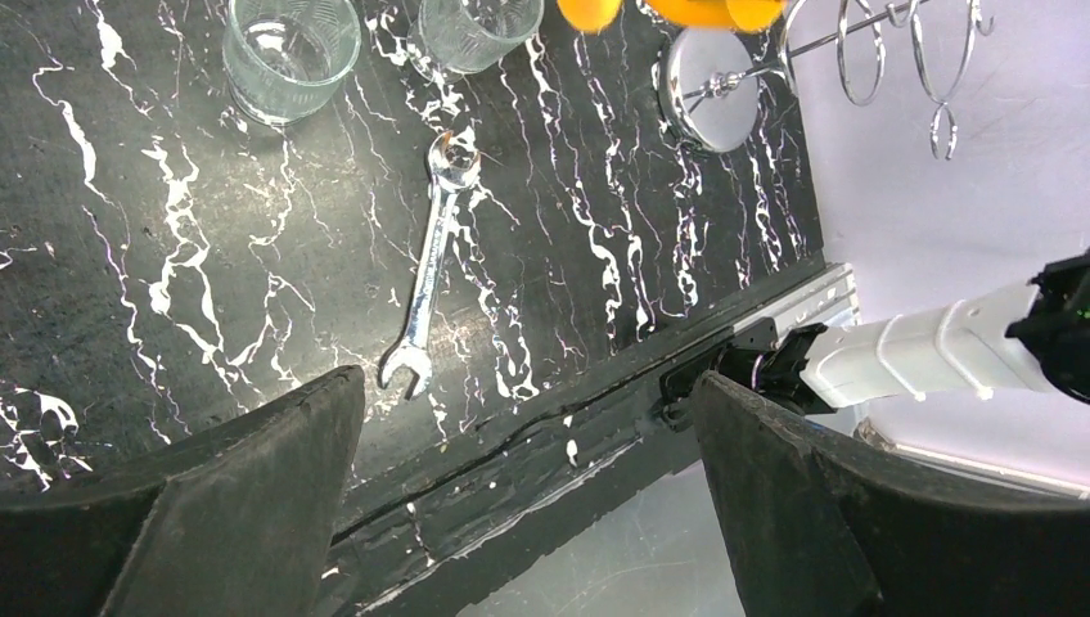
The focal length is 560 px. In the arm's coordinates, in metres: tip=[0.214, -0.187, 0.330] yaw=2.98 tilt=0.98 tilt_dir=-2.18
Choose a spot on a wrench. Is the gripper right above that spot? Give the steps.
Wrench: pixel (451, 179)
Going straight down, the gripper lands at: (301, 327)
Error right in the image ~ 0.118 m
Error up in the image ~ 0.123 m
Image right, in the arm's axes = (cos(yaw), sin(yaw)) = (cos(2.98), sin(2.98)) = (-0.987, 0.161)
Image up, in the arm's axes = (-sin(yaw), cos(yaw)) = (-0.161, -0.987)
Move = error right * image right + error up * image up = 0.118 * (-0.987, 0.161) + 0.123 * (-0.161, -0.987) = (-0.136, -0.102) m
New position = tip + move = (0.214, -0.187) + (-0.136, -0.102) = (0.078, -0.289) m
Length of the move = sqrt((-0.136)**2 + (-0.102)**2) = 0.170 m
Lined up (within 0.02 m)? 0.170 >= 0.02, so no
